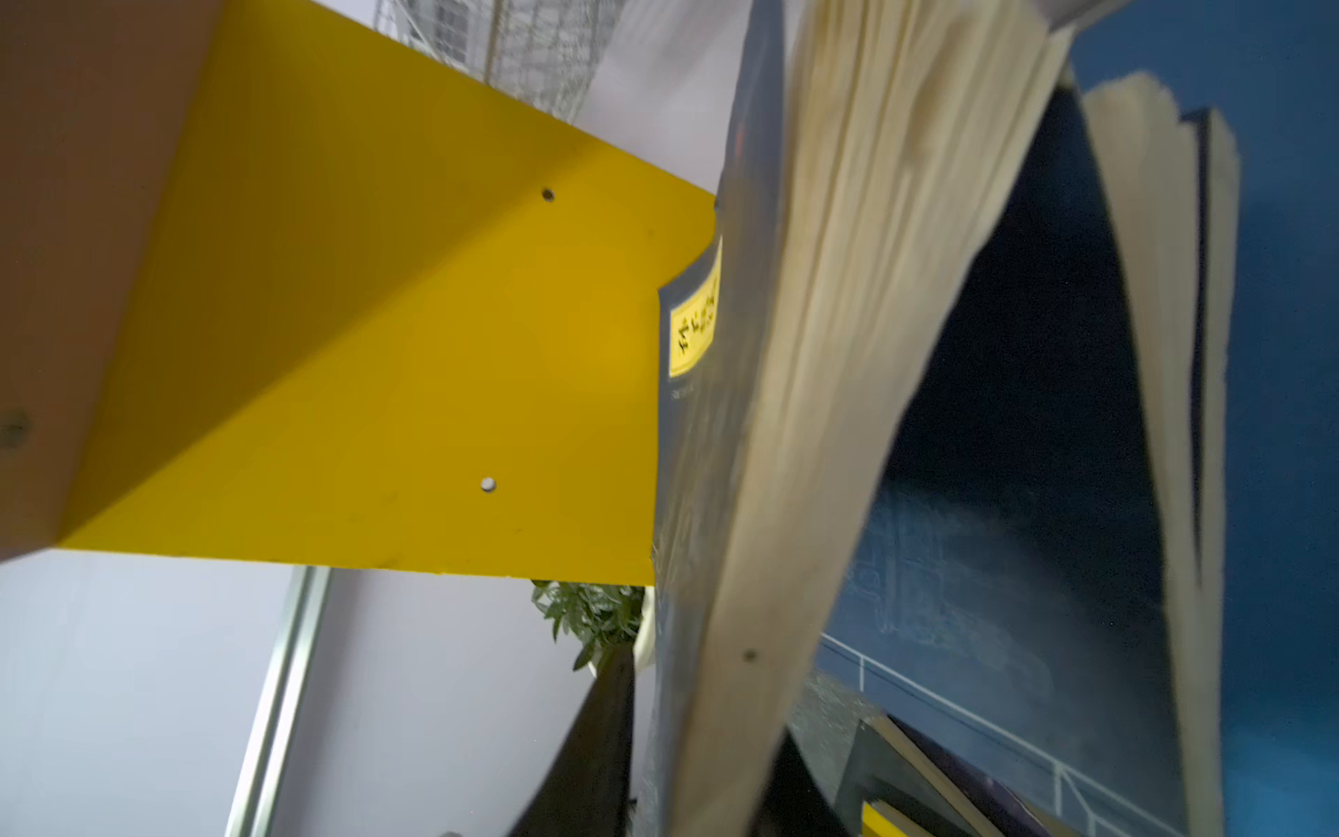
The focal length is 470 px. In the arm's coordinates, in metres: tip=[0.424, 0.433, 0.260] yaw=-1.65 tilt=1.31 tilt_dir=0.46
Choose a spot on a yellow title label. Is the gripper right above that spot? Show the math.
Yellow title label: at (694, 312)
Where the gripper would land: (906, 673)
Offset right in the picture ≈ -0.046 m
Offset up in the picture ≈ 0.135 m
Picture right, in the arm's axes = (cos(yaw), sin(yaw)) = (cos(-1.65), sin(-1.65)) = (-0.079, -0.997)
Picture up, in the arm's axes = (-sin(yaw), cos(yaw)) = (0.997, -0.079)
Move = offset right · picture right + offset up · picture up = -0.046 · (-0.079, -0.997) + 0.135 · (0.997, -0.079) = (0.138, 0.035) m
Goal = tip + move = (0.424, 0.433) + (0.138, 0.035) = (0.562, 0.468) m
Length of the move = √(0.138² + 0.035²) = 0.142 m
Lined up (within 0.02 m)? 0.142 ≥ 0.02, so no
